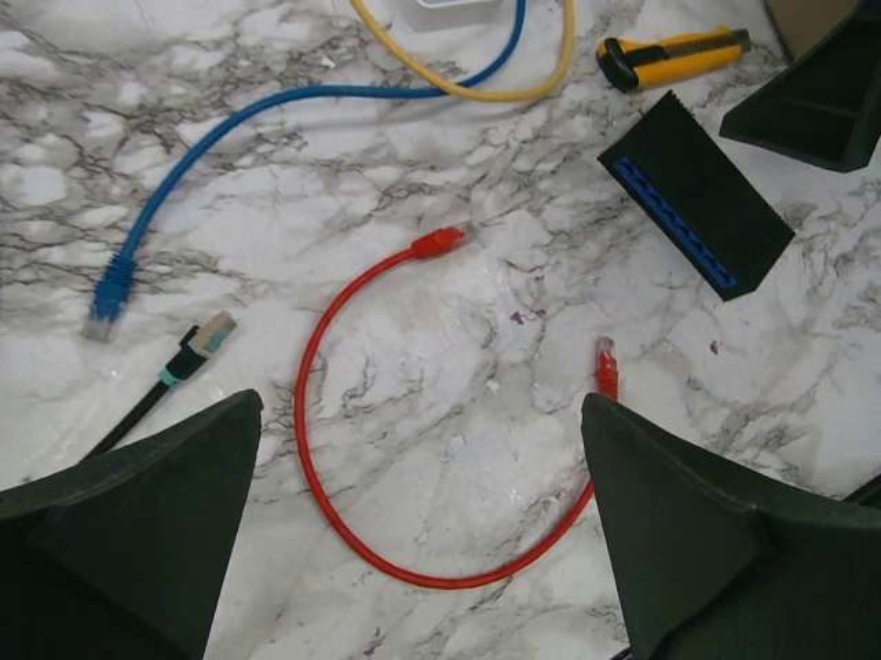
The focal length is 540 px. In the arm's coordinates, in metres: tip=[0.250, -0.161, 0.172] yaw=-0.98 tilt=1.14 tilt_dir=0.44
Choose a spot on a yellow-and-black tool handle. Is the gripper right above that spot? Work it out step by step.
Yellow-and-black tool handle: pixel (631, 65)
Going straight down, the gripper lands at: (346, 436)
Offset right in the image ≈ 0.186 m
Offset up in the image ≈ 0.261 m
Image right, in the arm's axes = (cos(yaw), sin(yaw)) = (cos(-0.98), sin(-0.98)) = (0.557, -0.830)
Image up, in the arm's axes = (-sin(yaw), cos(yaw)) = (0.830, 0.557)
Move = offset right · image right + offset up · image up = 0.186 · (0.557, -0.830) + 0.261 · (0.830, 0.557) = (0.320, -0.009) m
Target = tip + move = (0.250, -0.161) + (0.320, -0.009) = (0.570, -0.170) m
Distance to move = √(0.320² + (-0.009)²) = 0.320 m
Lined up (within 0.02 m)? 0.320 ≥ 0.02, so no
